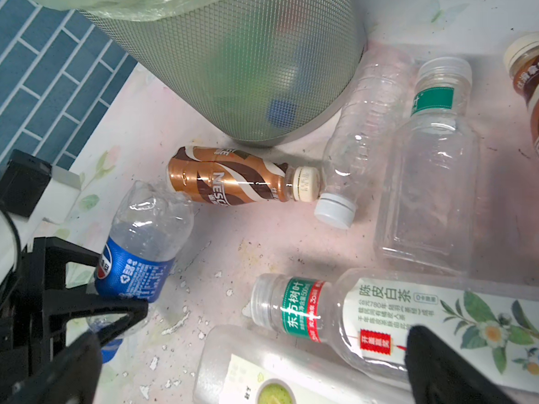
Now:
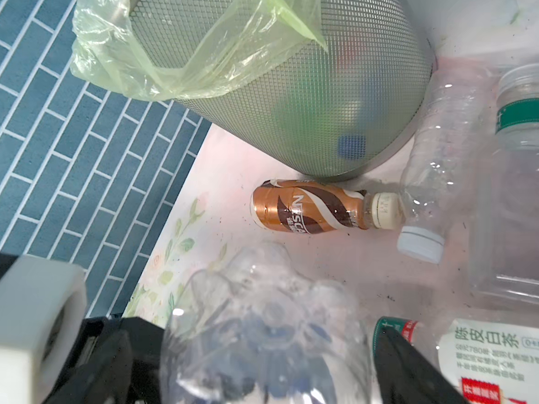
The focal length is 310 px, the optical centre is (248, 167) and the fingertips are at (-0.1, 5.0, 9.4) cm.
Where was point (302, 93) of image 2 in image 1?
[243, 41]
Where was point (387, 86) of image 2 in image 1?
[323, 55]
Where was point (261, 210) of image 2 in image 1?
[178, 177]
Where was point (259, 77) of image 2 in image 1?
[199, 8]
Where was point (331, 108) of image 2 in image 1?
[268, 68]
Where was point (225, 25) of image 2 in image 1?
out of view
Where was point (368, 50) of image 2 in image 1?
[313, 11]
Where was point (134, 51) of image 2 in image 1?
out of view
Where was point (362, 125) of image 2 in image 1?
[294, 91]
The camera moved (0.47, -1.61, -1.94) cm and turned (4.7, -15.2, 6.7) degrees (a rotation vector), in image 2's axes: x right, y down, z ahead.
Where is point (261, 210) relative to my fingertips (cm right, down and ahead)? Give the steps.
Match in image 1: (178, 177)
Lens distortion: small, but non-square pixels can throw off triangulation
Depth ≈ 35.1 cm
Right of the camera ≈ 1.5 cm
Down from the camera ≈ 4.5 cm
From the fingertips = (right, down, depth) − fingertips = (1.5, 4.5, 35.1) − (-0.1, 5.0, 9.4) = (1.6, -0.5, 25.7) cm
Between the fingers? no
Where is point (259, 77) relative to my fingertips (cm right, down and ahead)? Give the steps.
Match in image 1: (199, 8)
Lens distortion: small, but non-square pixels can throw off triangulation
Depth ≈ 23.9 cm
Right of the camera ≈ 0.8 cm
Down from the camera ≈ -6.6 cm
From the fingertips = (right, down, depth) − fingertips = (0.8, -6.6, 23.9) − (-0.1, 5.0, 9.4) = (0.9, -11.6, 14.5) cm
Between the fingers? no
